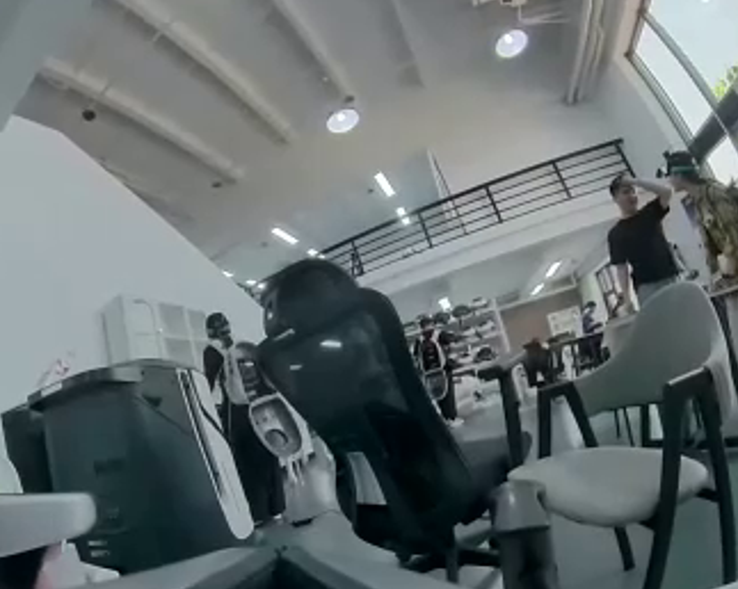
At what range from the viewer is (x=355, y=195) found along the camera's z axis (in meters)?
6.771

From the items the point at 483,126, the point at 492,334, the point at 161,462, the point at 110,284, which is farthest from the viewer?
the point at 483,126

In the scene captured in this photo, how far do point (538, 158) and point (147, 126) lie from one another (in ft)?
20.856

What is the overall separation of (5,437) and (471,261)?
579.6 centimetres

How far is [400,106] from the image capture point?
234.32 inches

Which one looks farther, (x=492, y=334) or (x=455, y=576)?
(x=492, y=334)

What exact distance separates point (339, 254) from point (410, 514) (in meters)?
6.183

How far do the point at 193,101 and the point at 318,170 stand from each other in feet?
8.213

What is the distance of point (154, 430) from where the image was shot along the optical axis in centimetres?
91.0

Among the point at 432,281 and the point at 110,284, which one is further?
the point at 432,281

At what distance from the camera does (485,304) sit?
211.97 inches

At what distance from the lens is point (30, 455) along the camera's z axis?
2.691 ft

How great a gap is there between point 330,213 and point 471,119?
3.062 meters

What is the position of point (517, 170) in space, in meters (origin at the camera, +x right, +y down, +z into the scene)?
(2.553, -2.168, 6.000)

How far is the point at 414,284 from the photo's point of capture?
5860 mm

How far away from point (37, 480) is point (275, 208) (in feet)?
21.553

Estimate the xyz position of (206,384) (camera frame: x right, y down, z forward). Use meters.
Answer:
(-0.705, 0.378, 1.353)

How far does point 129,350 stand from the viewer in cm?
202.1

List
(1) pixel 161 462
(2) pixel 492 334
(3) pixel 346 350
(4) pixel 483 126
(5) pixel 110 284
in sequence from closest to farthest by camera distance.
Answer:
1. (3) pixel 346 350
2. (1) pixel 161 462
3. (5) pixel 110 284
4. (2) pixel 492 334
5. (4) pixel 483 126

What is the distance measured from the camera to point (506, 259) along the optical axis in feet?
18.785

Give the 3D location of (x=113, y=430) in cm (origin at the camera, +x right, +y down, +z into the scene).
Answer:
(-80.7, 40.4, 83.6)

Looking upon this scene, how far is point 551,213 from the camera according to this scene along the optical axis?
5.441m

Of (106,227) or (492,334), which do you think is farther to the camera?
(492,334)
